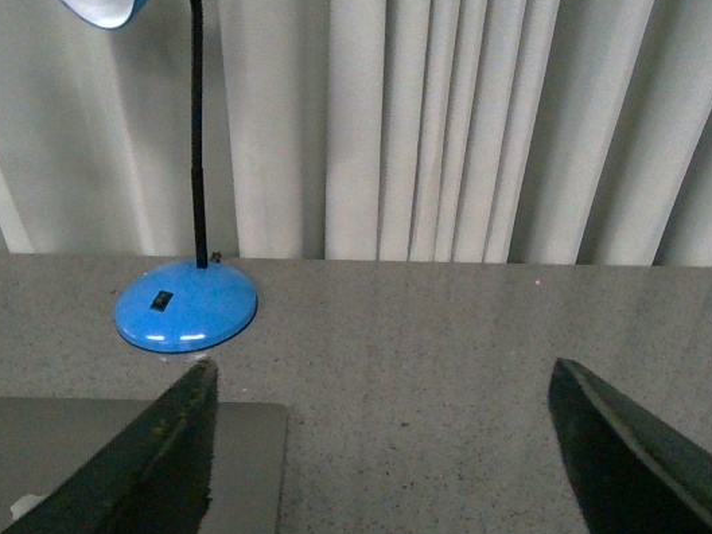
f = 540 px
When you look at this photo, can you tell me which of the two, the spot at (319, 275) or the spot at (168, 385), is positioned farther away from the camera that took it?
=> the spot at (319, 275)
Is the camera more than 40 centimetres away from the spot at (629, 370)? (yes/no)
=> yes
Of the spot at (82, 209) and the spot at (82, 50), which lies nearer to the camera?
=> the spot at (82, 50)
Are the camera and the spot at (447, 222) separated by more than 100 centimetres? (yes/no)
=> no
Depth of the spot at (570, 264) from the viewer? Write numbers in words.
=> sixty-five centimetres
